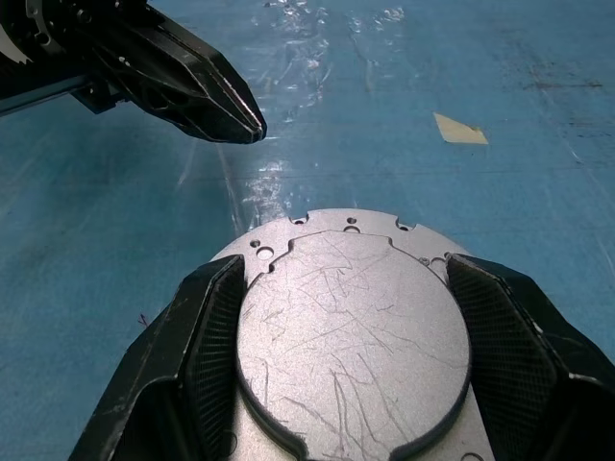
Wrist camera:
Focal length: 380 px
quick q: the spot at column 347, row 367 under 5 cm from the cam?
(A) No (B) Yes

(A)

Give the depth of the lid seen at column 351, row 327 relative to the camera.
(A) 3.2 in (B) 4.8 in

(A)

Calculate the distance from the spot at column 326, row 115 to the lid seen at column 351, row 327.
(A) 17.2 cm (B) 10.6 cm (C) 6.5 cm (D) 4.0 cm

(A)

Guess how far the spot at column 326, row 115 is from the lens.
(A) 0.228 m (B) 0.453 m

(A)

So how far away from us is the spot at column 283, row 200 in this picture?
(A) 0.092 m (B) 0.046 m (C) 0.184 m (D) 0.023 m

(C)

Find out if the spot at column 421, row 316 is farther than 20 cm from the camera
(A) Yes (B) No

(B)

